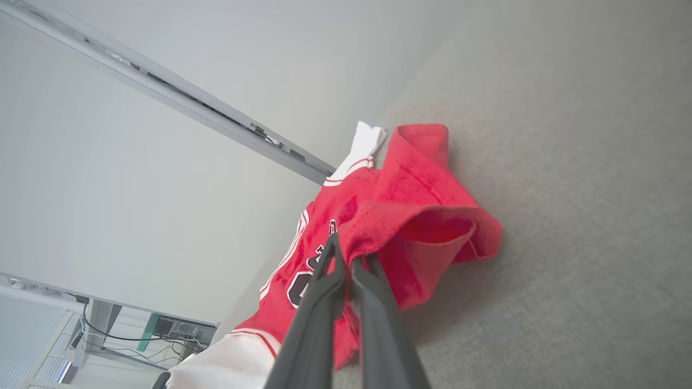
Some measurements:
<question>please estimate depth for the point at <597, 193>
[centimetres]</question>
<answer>13.1</answer>
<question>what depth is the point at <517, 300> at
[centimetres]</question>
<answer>13.8</answer>
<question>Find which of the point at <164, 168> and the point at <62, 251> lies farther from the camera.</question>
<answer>point at <62, 251></answer>
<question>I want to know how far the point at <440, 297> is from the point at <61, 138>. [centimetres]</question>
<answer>86.8</answer>
